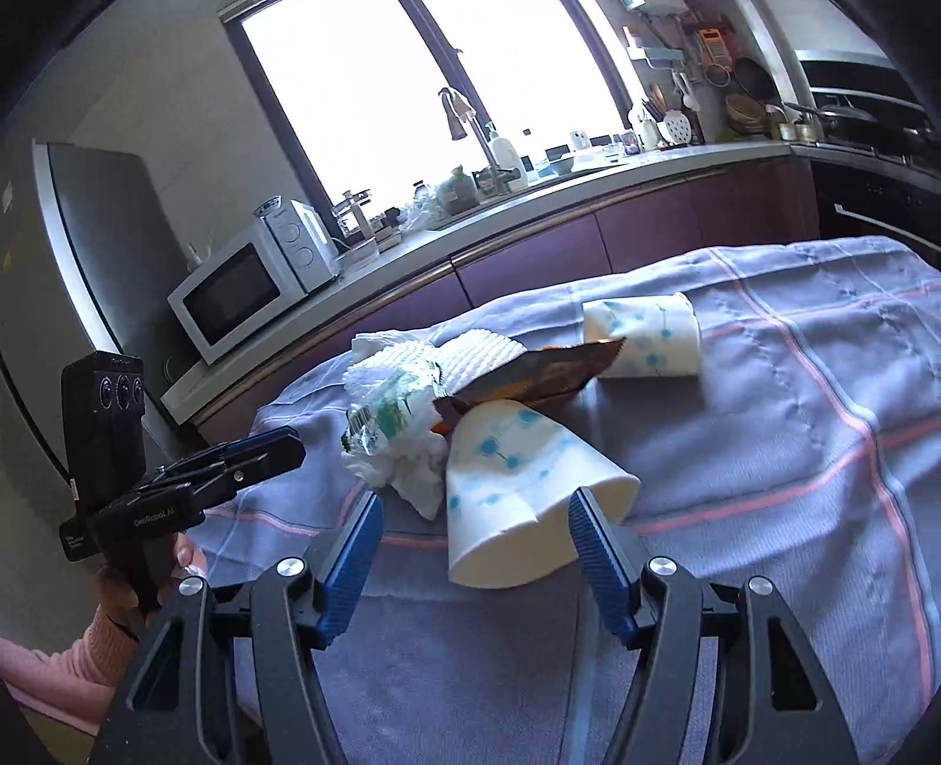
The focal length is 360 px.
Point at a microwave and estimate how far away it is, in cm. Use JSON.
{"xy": [247, 289], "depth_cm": 76.3}
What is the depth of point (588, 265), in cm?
73.7
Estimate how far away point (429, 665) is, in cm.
13.5
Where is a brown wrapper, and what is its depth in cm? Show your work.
Pixel: (530, 371)
Opposite edges: (436, 406), (618, 352)
Span in pixels = sqrt((618 - 436)^2 + (406 - 352)^2) = 190 px
Physical span: about 10.5 cm
Distance from the camera = focal length * physical span / span in pixels = 360 * 10.5 / 190 = 19.9 cm
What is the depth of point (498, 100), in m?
1.055
